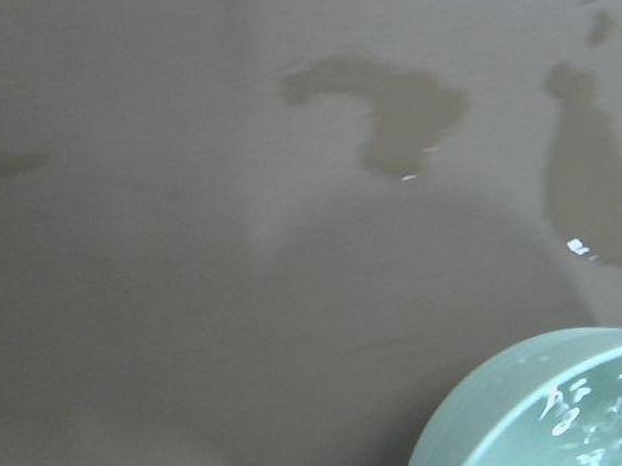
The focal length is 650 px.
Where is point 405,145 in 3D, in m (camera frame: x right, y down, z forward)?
(0.027, -0.025, 0.183)

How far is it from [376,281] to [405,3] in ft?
0.258

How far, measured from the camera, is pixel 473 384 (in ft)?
0.565

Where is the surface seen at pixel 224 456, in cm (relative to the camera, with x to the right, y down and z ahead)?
(-2.4, 6.2, 18.2)

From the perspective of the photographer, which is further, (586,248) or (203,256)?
(586,248)

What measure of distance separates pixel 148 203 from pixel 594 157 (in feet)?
0.434

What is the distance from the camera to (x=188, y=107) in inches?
6.74

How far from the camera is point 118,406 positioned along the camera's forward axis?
0.575 feet

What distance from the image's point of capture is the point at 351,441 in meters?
0.188

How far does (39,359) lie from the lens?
17.1 centimetres

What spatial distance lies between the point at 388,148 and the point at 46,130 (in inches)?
3.49

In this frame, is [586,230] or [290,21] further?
[586,230]

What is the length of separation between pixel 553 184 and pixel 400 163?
0.162 ft

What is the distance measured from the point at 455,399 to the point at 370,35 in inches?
4.02

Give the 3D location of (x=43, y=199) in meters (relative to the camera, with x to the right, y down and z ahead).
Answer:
(-0.066, -0.008, 0.167)

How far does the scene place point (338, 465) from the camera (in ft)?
0.616

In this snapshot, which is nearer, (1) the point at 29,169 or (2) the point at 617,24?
(1) the point at 29,169

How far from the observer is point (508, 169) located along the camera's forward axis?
0.189m

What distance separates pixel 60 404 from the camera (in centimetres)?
17.3

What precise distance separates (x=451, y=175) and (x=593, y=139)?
0.157 feet

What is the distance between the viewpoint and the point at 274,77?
6.87 inches
